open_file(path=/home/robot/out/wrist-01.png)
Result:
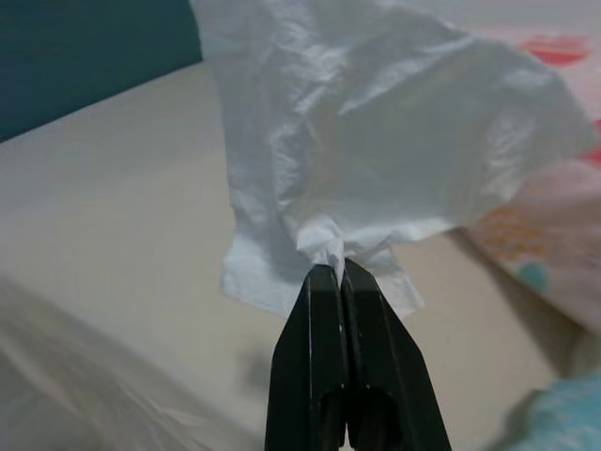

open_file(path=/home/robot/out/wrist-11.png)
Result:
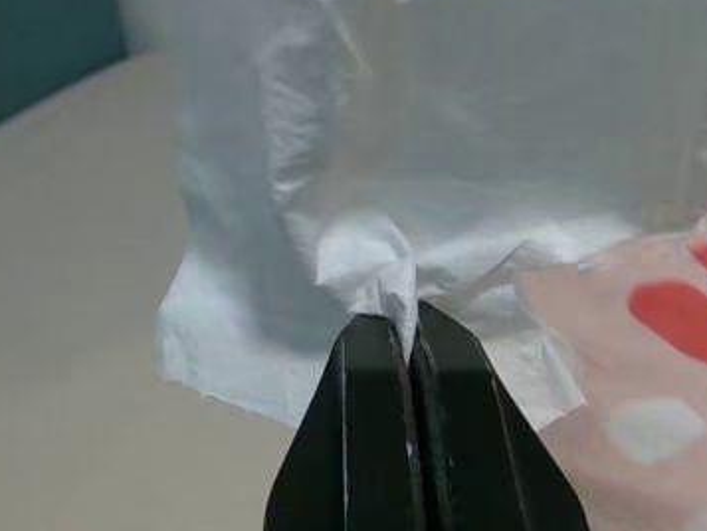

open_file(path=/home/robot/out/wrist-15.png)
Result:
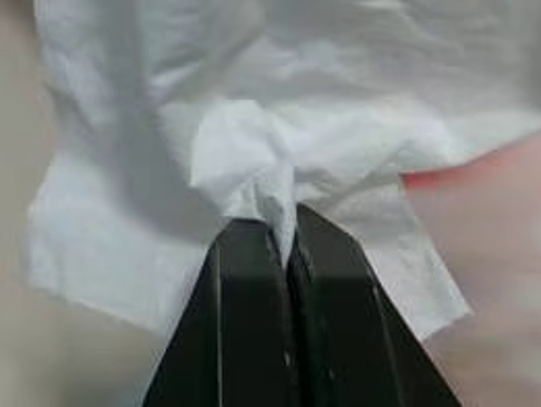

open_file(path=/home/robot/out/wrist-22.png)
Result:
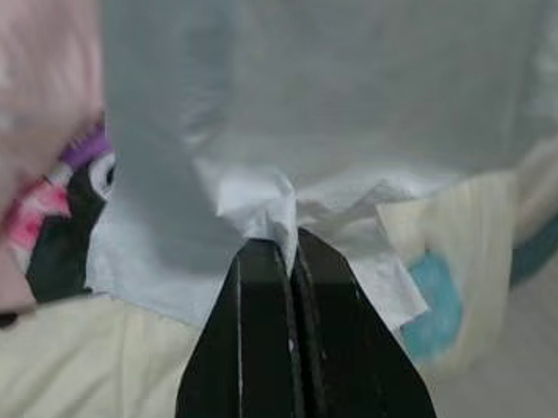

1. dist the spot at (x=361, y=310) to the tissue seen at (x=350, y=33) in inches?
1.9
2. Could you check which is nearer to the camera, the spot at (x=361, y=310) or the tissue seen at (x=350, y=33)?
spot at (x=361, y=310)
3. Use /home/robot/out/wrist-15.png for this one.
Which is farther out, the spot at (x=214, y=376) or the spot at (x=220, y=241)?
spot at (x=220, y=241)
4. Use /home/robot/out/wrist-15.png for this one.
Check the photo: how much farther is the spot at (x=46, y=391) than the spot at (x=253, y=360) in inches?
12.6
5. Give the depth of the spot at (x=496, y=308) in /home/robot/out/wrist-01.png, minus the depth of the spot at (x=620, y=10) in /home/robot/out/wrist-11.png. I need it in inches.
7.4
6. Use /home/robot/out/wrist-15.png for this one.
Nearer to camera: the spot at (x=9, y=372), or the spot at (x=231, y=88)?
spot at (x=231, y=88)
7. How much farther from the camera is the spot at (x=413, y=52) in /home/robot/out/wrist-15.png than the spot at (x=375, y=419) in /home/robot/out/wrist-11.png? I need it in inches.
1.5
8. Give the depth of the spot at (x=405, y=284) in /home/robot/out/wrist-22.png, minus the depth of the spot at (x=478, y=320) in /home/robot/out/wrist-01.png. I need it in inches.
-5.7
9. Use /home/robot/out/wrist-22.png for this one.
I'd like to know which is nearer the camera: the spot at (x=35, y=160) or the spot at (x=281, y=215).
spot at (x=281, y=215)
